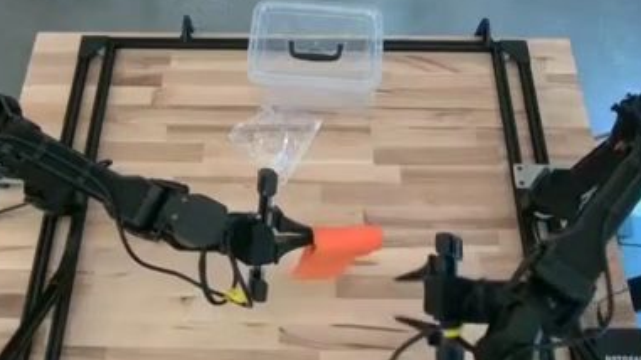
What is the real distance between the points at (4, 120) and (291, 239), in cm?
42.4
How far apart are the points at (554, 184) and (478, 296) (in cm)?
31.4
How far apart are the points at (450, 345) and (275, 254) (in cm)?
25.8
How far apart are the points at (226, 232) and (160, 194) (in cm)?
10.2
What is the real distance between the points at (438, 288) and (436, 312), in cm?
2.8
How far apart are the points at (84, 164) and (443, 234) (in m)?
0.490
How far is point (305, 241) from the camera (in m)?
0.758
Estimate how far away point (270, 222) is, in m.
0.747
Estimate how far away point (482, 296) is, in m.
0.688
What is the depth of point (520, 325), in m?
0.599
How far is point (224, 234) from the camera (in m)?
0.717
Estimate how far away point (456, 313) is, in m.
0.671
